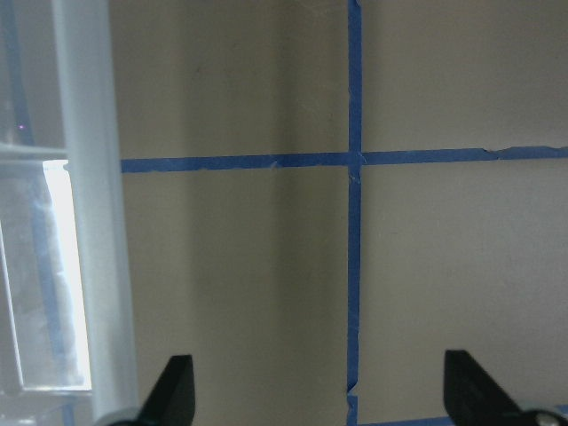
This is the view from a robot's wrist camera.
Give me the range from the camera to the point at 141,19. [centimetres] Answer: Somewhere near 28.3 centimetres.
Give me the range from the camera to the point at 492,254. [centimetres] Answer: Estimated at 34.4 centimetres.
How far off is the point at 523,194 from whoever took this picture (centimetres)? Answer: Maybe 33.5 centimetres.
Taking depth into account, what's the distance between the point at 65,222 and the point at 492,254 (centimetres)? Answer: Looks like 33.9 centimetres.
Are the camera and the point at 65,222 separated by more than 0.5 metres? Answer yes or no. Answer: no
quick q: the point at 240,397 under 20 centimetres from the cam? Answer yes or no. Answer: no
